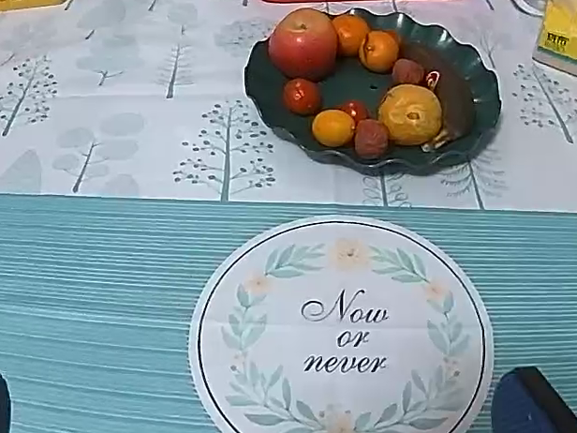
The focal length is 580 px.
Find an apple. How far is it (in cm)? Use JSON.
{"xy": [302, 44], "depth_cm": 51.4}
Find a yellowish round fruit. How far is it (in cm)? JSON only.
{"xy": [411, 116], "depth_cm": 45.0}
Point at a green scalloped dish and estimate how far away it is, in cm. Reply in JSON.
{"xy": [364, 86], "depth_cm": 53.6}
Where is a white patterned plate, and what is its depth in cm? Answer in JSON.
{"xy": [338, 340], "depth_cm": 36.8}
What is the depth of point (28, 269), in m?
0.42
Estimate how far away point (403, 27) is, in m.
0.58
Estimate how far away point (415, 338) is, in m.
0.36
